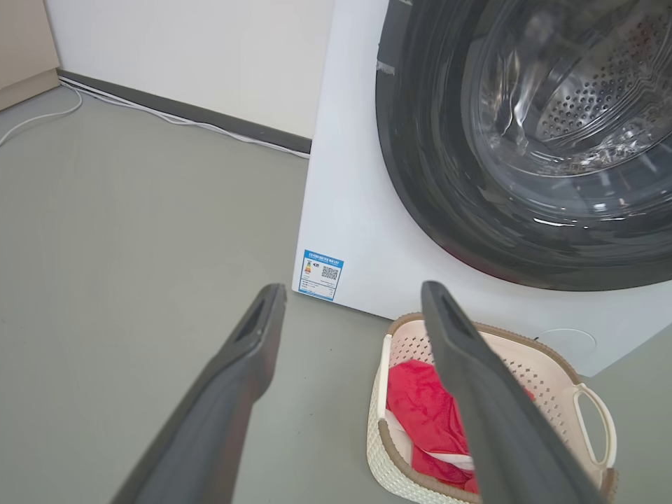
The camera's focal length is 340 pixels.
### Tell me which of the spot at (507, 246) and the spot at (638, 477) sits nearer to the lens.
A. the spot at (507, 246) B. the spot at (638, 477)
A. the spot at (507, 246)

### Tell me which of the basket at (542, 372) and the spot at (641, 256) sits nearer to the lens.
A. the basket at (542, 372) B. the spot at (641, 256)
B. the spot at (641, 256)

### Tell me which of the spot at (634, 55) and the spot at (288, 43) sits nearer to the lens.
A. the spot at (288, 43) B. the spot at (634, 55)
B. the spot at (634, 55)

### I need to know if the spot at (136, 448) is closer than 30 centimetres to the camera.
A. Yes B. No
B. No

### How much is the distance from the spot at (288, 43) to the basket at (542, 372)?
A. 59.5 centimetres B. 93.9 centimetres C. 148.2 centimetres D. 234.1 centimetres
B. 93.9 centimetres

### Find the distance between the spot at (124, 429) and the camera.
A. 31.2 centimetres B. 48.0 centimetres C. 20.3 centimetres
B. 48.0 centimetres

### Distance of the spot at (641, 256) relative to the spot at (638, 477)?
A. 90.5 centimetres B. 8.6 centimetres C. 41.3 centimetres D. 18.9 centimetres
C. 41.3 centimetres

